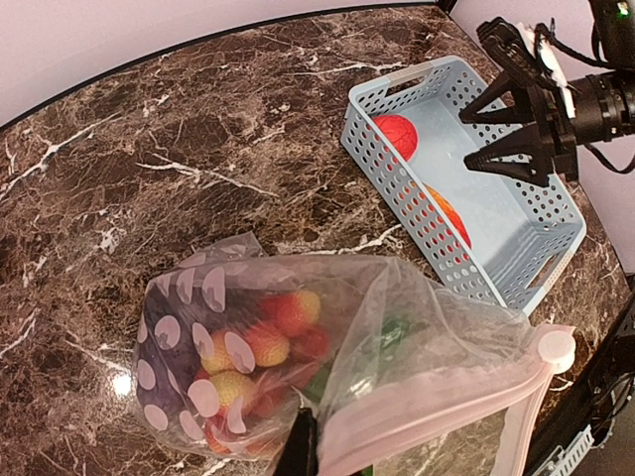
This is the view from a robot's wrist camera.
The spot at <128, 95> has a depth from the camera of 379 mm.
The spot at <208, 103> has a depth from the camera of 393 mm.
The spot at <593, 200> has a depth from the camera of 514 mm.
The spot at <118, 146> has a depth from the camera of 355 mm.
